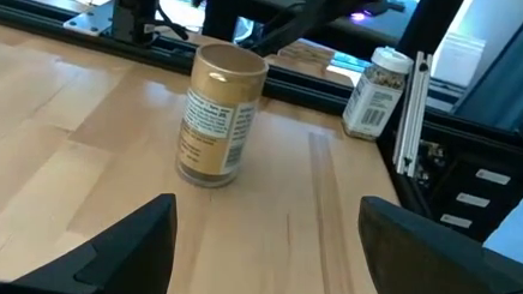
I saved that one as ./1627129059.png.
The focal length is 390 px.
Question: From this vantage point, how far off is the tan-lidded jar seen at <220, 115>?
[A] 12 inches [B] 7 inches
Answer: [A]

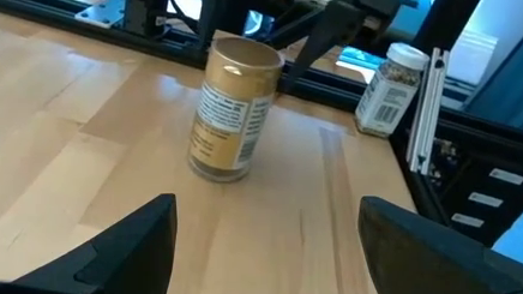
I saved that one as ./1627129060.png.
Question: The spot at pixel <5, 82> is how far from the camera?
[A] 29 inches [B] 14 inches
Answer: [B]

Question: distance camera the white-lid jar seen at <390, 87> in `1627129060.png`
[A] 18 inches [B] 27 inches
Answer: [A]

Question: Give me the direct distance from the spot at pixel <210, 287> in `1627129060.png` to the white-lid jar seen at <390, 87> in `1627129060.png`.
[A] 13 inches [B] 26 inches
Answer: [A]

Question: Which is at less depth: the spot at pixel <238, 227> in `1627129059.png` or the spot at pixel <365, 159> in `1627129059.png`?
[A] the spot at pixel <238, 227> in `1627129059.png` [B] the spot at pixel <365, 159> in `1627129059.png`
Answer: [A]

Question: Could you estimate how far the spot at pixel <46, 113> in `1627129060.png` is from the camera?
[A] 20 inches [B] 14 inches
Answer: [B]

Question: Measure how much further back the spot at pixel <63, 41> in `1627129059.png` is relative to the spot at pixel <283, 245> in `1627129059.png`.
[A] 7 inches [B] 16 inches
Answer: [A]

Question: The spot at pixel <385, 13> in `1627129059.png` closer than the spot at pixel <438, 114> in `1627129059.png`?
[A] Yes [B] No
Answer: [B]

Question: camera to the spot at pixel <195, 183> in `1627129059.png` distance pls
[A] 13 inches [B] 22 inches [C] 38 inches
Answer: [A]

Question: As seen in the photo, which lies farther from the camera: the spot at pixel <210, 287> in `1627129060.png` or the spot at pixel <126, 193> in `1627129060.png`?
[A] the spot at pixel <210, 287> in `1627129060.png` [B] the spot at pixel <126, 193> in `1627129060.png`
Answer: [B]

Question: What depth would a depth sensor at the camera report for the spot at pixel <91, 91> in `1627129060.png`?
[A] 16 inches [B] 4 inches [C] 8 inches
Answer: [A]

